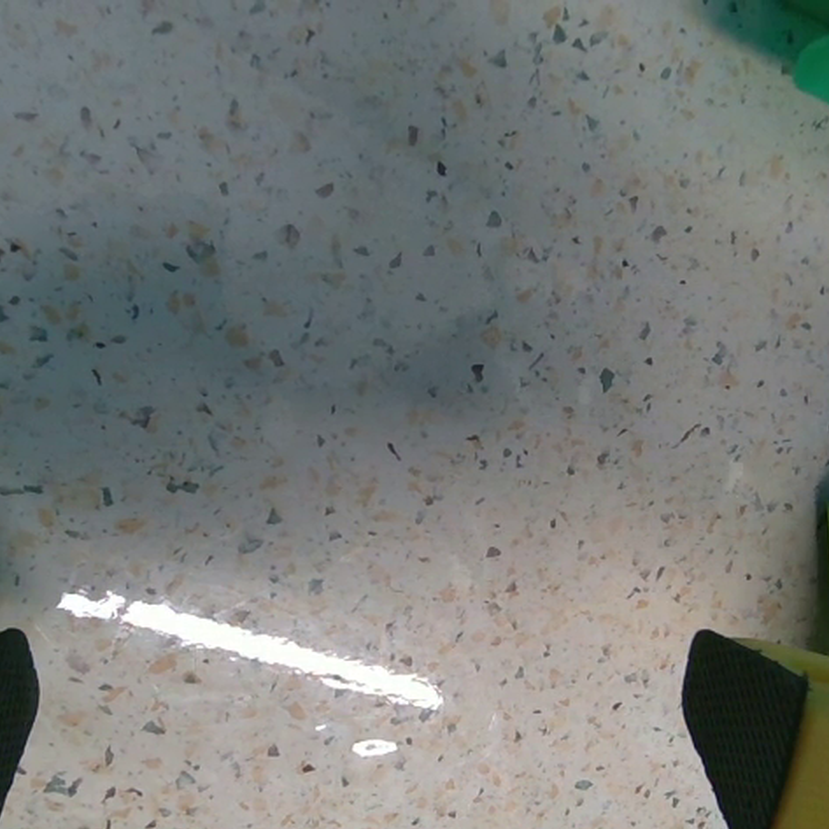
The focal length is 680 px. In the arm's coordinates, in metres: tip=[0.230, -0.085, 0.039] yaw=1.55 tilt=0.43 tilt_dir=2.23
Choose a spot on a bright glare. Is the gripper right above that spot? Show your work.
Bright glare: at (247, 640)
Spot straight below the gripper: (304, 579)
Gap right in the image ≈ -0.011 m
Gap up in the image ≈ -0.010 m
Image right, in the arm's axes = (cos(yaw), sin(yaw)) = (cos(1.55), sin(1.55)) = (0.021, 1.000)
Image up, in the arm's axes = (-sin(yaw), cos(yaw)) = (-1.000, 0.021)
Move = gap right × image right + gap up × image up = -0.011 × (0.021, 1.000) + (-0.010) × (-1.000, 0.021) = (0.010, -0.011) m
Target = tip + move = (0.230, -0.085) + (0.010, -0.011) = (0.240, -0.096) m
Length of the move = √(0.010² + (-0.011)²) = 0.015 m
Lined up (within 0.02 m)? 0.015 < 0.02, so yes
